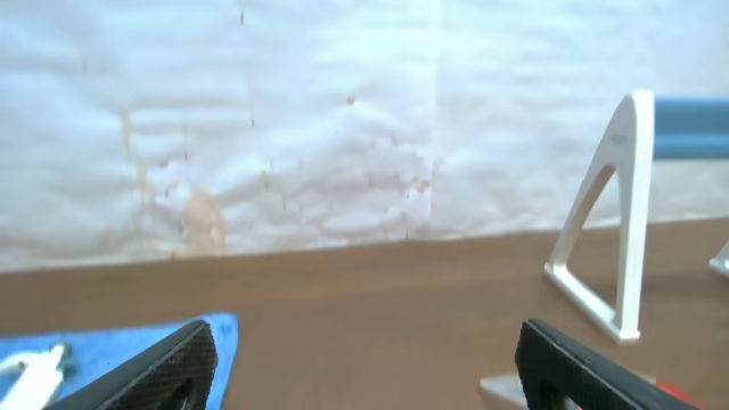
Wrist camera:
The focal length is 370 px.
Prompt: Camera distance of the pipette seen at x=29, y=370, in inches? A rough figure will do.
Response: 14 inches

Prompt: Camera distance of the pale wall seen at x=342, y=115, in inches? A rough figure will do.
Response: 24 inches

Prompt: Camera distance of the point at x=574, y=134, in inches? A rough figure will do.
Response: 27 inches

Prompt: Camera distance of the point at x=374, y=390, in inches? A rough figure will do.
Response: 14 inches

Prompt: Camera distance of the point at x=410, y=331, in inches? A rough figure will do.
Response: 18 inches

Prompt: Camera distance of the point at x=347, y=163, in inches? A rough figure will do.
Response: 25 inches

